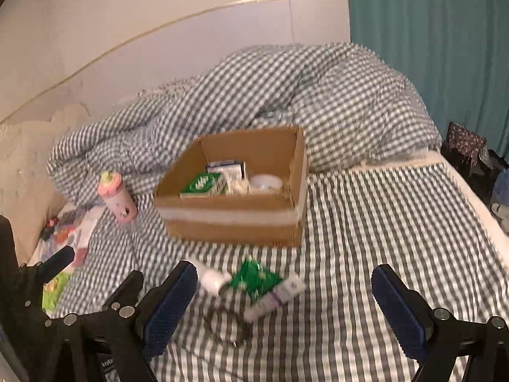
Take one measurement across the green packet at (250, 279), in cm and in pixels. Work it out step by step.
Physical size ≈ 6.4 cm
Endpoints: (236, 271), (270, 291)
Size in pixels = √((270 - 236)² + (291 - 271)²) = 39 px
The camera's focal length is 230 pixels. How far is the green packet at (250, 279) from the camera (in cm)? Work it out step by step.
Depth = focal length · physical size / size in pixels = 230 · 6.4 / 39 = 37.7 cm
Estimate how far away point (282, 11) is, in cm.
93.8
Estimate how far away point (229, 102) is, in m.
0.489
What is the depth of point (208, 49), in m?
1.067
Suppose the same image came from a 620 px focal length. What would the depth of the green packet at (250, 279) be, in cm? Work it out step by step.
Depth = focal length · physical size / size in pixels = 620 · 6.4 / 39 = 101.7 cm
